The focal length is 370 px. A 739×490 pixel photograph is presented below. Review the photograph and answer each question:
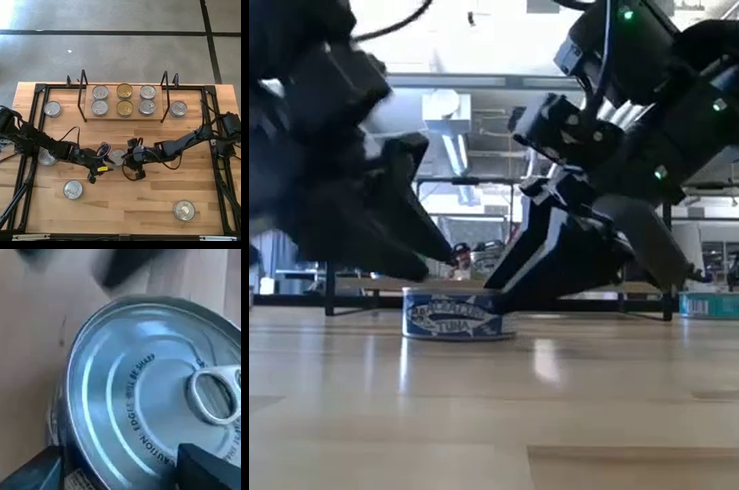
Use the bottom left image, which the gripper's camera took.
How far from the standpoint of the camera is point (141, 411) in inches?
4.32

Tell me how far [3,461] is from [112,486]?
44mm

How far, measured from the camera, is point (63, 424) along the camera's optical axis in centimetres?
10.3

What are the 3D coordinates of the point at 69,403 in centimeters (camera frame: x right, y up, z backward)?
(-1.4, -1.0, -10.2)

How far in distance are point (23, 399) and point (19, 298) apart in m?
0.047

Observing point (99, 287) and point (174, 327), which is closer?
point (174, 327)

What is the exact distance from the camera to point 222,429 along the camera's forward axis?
0.386ft

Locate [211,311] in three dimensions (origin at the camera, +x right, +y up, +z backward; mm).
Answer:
(32, 21, -137)

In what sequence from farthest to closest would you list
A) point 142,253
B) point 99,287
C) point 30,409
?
point 99,287 > point 30,409 > point 142,253

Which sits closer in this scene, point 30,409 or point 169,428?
point 169,428

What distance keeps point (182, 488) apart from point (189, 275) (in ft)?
0.446

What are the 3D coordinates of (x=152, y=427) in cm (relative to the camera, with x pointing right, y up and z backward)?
(0.9, -1.7, -10.9)

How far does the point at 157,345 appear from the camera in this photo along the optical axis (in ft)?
0.402

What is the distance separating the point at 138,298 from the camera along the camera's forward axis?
13.0cm

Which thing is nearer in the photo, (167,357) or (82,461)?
(82,461)

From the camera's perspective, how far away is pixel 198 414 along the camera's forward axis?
115 mm

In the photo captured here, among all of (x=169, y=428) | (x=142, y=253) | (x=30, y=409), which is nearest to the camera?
(x=142, y=253)

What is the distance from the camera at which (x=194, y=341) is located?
0.130 m

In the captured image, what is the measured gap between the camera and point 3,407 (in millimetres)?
129

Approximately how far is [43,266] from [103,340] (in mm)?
70

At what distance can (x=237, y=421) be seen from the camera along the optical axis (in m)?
0.121

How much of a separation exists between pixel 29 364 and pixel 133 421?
5.4 cm

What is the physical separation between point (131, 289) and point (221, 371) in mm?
76
